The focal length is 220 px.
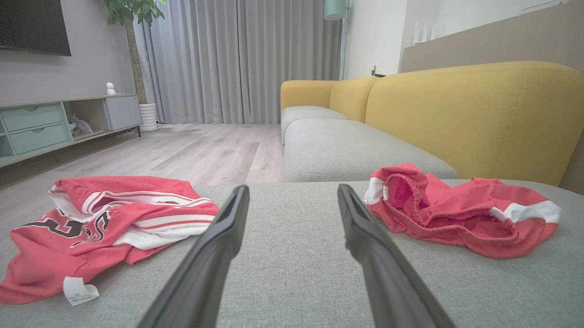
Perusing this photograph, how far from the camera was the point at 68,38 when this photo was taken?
2001 millimetres

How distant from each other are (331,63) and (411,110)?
2.854 m

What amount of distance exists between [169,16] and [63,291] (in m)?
4.154

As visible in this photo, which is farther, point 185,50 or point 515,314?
point 185,50

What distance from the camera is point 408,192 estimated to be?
11.72 inches

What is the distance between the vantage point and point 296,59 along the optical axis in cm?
349.6

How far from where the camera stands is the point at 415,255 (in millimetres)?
264

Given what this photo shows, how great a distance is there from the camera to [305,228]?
31.6 cm

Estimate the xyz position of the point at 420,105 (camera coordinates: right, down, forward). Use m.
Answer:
(0.594, -0.315, 1.015)

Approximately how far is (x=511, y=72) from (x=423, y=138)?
39.5 centimetres

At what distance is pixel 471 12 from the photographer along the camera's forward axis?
133.5cm

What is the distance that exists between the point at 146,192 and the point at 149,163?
5.451ft

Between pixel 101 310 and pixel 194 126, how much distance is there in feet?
11.793

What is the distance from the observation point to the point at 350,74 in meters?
3.030

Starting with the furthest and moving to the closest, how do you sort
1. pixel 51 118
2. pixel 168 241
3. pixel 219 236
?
pixel 51 118 → pixel 168 241 → pixel 219 236

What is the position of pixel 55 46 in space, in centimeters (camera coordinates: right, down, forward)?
(-207.2, -112.1, 180.4)

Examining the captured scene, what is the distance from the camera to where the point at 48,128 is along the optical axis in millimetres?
1534

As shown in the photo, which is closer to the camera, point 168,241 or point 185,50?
point 168,241

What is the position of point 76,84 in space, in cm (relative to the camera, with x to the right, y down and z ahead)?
(-216.5, -90.5, 212.4)

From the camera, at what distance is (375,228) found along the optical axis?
0.256 ft

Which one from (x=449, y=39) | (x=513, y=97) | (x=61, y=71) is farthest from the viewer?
(x=61, y=71)

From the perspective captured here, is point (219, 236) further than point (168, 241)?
No

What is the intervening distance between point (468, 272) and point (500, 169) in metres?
0.639
